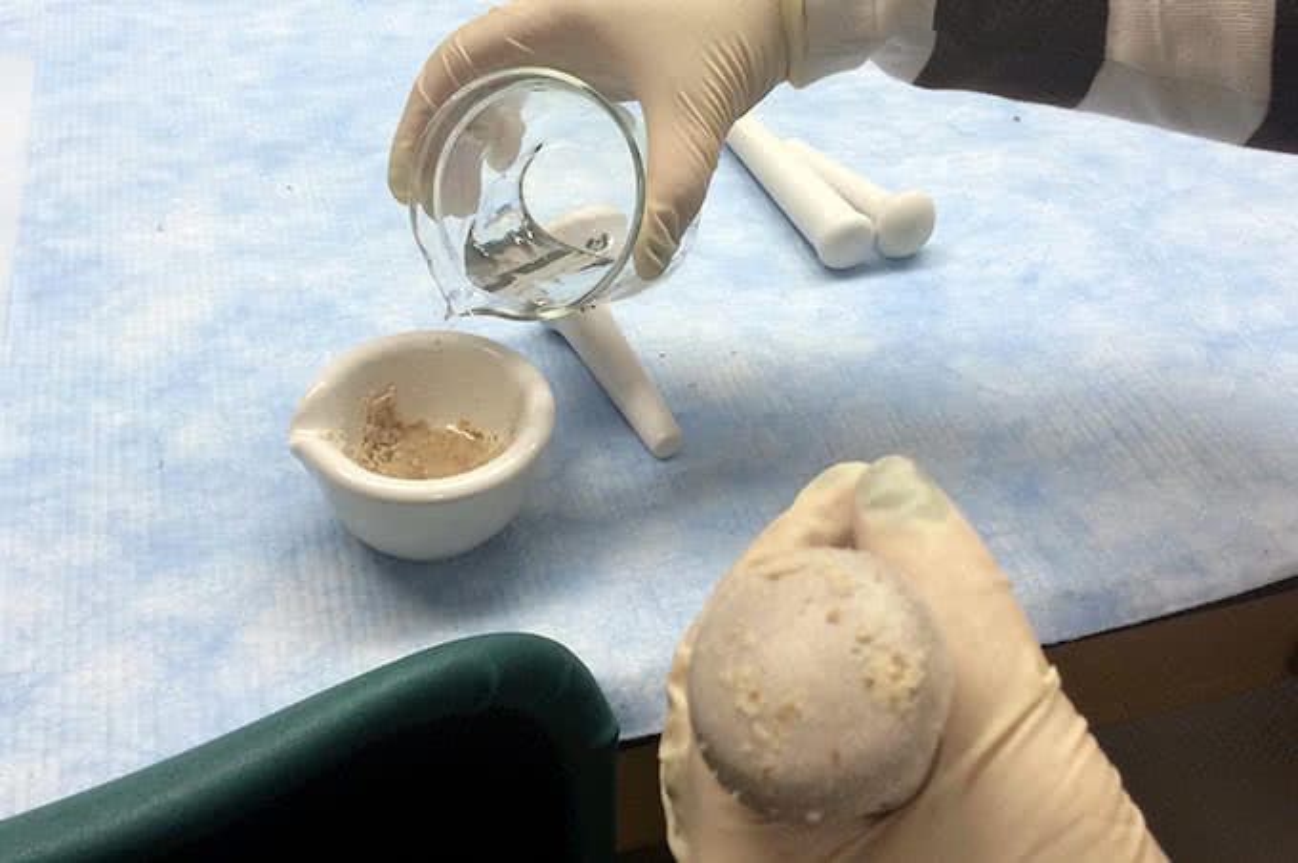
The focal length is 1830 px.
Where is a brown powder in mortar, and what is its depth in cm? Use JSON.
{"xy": [418, 443], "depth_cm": 52.7}
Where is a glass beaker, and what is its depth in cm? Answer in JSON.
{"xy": [529, 197], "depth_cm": 56.3}
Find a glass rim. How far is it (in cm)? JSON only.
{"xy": [459, 125], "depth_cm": 52.5}
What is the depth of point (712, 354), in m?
0.593
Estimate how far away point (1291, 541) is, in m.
0.542
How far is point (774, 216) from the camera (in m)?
0.653
